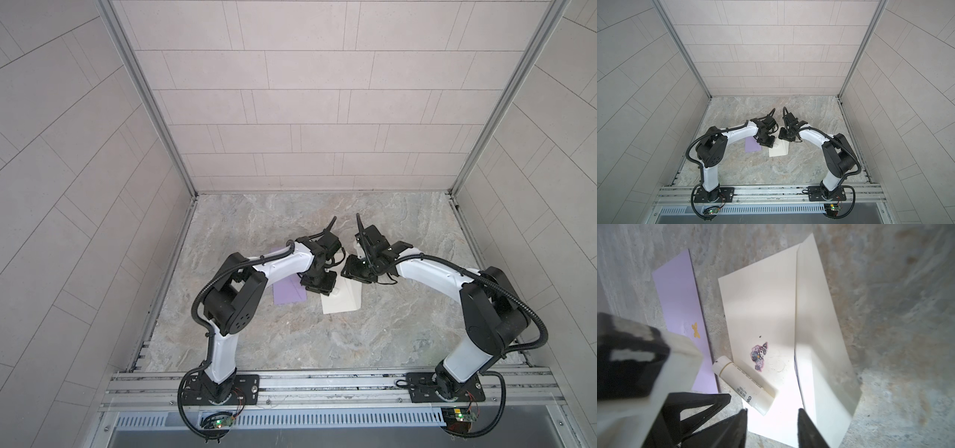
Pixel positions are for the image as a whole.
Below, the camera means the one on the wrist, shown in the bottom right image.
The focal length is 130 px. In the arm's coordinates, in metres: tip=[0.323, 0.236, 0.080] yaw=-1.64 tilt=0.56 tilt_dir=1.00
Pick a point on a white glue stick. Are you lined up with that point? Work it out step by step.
White glue stick: at (744, 382)
Spot straight below the gripper: (793, 379)
Gap right in the image ≈ -0.060 m
Gap up in the image ≈ -0.011 m
Image right, in the arm's axes = (cos(yaw), sin(yaw)) = (cos(-1.64), sin(-1.64)) = (-0.069, -0.998)
Image up, in the arm's axes = (-sin(yaw), cos(yaw)) = (0.998, -0.069)
Move = gap right * image right + gap up * image up = -0.060 * (-0.069, -0.998) + (-0.011) * (0.998, -0.069) = (-0.007, 0.061) m
Goal = tip + move = (0.323, 0.236) + (-0.007, 0.061) = (0.316, 0.297) m
Length of the move = sqrt((-0.007)^2 + 0.061^2) = 0.061 m
Lined up (within 0.02 m)? 0.061 >= 0.02, so no
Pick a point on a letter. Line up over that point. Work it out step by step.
Letter: at (678, 301)
Spot straight below the gripper: (793, 379)
Gap right in the image ≈ -0.208 m
Gap up in the image ≈ 0.092 m
Image right, in the arm's axes = (cos(yaw), sin(yaw)) = (cos(-1.64), sin(-1.64)) = (-0.069, -0.998)
Image up, in the arm's axes = (-sin(yaw), cos(yaw)) = (0.998, -0.069)
Move = gap right * image right + gap up * image up = -0.208 * (-0.069, -0.998) + 0.092 * (0.998, -0.069) = (0.106, 0.201) m
Goal = tip + move = (0.323, 0.236) + (0.106, 0.201) = (0.429, 0.437) m
Length of the move = sqrt(0.106^2 + 0.201^2) = 0.227 m
Lined up before the move (within 0.02 m)? 0.227 >= 0.02, so no
